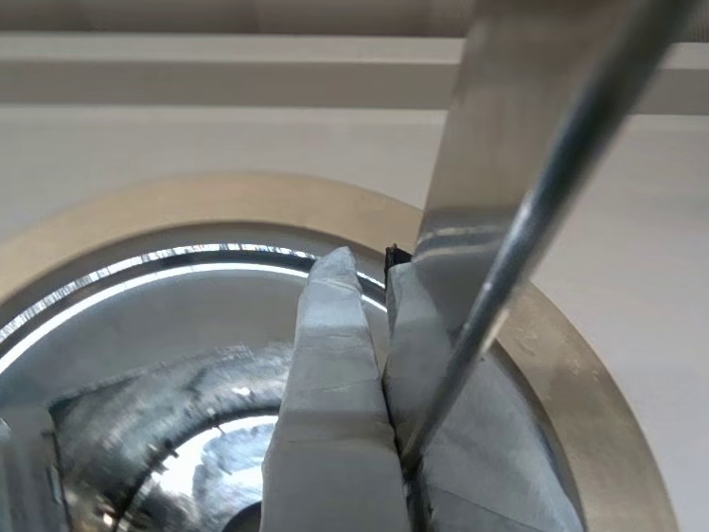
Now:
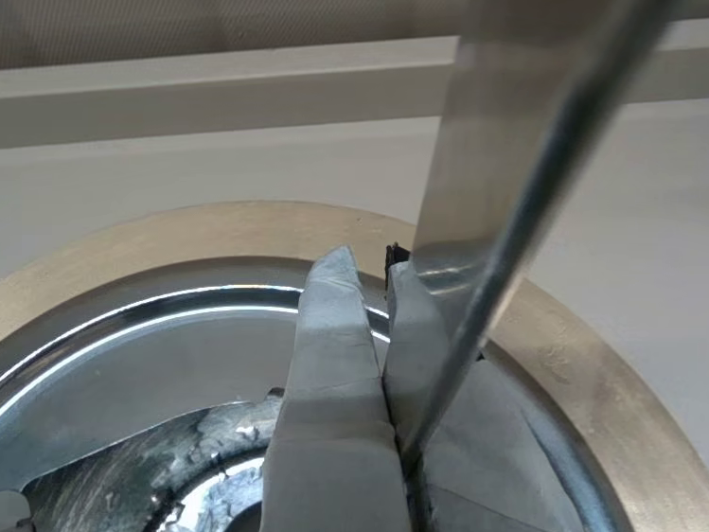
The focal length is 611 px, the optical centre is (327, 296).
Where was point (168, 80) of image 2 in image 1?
[202, 57]
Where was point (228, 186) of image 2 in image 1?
[248, 157]
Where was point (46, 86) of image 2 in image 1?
[92, 52]
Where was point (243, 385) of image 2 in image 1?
[246, 333]
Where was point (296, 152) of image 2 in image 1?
[312, 133]
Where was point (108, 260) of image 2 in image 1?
[135, 214]
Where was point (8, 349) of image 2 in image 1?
[41, 284]
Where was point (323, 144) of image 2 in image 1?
[337, 127]
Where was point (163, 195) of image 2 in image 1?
[188, 160]
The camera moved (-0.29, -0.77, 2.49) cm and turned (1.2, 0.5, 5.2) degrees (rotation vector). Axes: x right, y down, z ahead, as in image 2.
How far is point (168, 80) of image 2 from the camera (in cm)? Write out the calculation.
Same point in image 1: (202, 57)
Lens distortion: small
Corrected for the turn = (202, 57) rotated by (-1.2, -0.5, -5.2) degrees = (177, 84)
Parallax in x = 177 - 168 = 9 px, too small to triangulate
Depth ~ 22.8 cm
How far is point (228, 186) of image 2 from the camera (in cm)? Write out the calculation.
Same point in image 1: (248, 157)
Lens distortion: small
Corrected for the turn = (248, 157) rotated by (-1.2, -0.5, -5.2) degrees = (231, 178)
Parallax in y = 178 - 186 = -8 px, too small to triangulate
Depth ~ 23.8 cm
